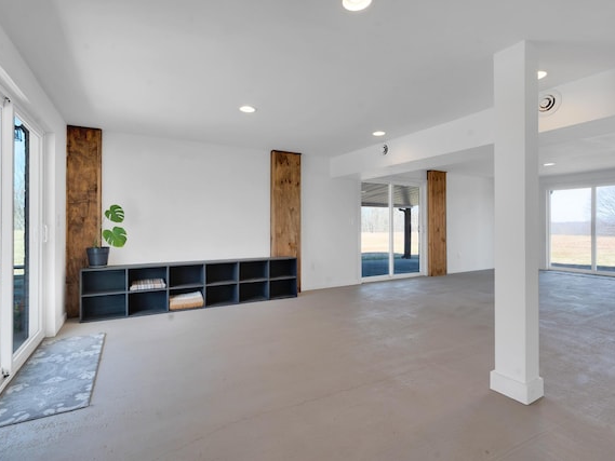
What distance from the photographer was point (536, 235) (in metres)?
2.31

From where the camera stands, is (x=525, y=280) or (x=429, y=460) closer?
(x=429, y=460)

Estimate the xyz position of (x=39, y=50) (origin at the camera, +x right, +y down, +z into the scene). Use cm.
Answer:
(-194, -131, 235)

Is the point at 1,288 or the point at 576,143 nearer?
the point at 1,288

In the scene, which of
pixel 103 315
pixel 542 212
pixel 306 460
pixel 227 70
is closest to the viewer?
pixel 306 460

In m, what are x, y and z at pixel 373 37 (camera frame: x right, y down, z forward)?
(0.44, -1.31, 2.26)

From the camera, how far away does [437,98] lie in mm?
3378

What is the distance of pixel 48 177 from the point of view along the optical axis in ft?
11.5

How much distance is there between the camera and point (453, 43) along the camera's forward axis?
235 centimetres

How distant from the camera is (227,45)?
7.69ft

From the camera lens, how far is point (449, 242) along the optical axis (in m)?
8.24

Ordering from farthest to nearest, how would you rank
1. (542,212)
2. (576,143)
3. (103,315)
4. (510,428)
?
1. (542,212)
2. (576,143)
3. (103,315)
4. (510,428)

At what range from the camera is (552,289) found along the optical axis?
6.14 m

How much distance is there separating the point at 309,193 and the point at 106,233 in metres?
3.36

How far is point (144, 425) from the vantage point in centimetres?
191

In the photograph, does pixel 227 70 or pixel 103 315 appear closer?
pixel 227 70

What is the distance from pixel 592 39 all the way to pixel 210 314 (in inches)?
178

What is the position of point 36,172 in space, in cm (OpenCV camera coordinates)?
(-275, -59, 328)

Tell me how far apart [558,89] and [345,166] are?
133 inches

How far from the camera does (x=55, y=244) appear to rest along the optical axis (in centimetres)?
359

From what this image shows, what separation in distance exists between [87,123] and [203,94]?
1.97 metres

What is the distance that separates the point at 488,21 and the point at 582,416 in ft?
8.18

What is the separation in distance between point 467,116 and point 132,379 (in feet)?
13.9
